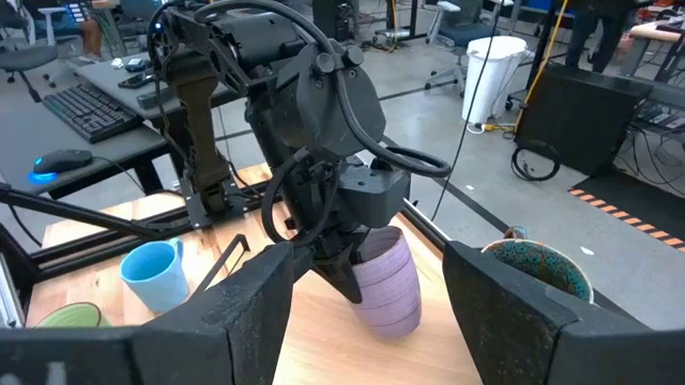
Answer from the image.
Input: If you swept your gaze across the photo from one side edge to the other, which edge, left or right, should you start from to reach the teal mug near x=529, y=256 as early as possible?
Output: right
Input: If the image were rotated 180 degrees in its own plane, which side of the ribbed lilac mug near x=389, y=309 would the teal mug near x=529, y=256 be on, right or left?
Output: left
